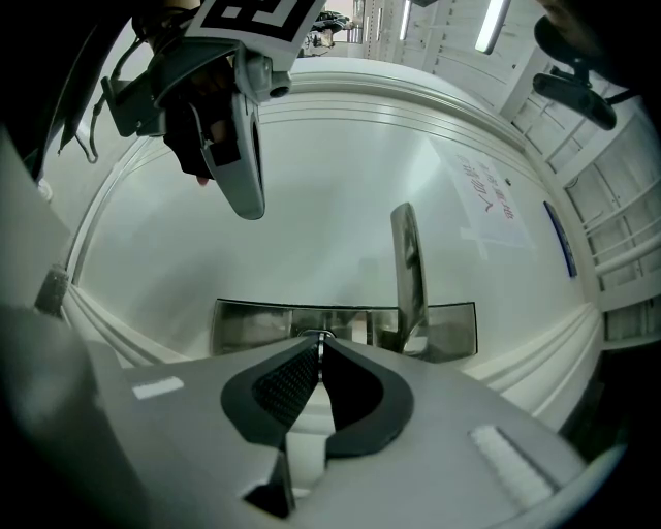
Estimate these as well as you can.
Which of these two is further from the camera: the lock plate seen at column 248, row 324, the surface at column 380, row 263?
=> the surface at column 380, row 263
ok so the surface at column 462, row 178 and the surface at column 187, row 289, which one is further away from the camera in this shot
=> the surface at column 462, row 178
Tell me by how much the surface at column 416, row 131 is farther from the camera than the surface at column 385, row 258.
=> 11.8 cm
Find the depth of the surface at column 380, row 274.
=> 18.1 cm
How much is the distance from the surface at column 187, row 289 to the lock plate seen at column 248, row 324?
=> 11.2 cm
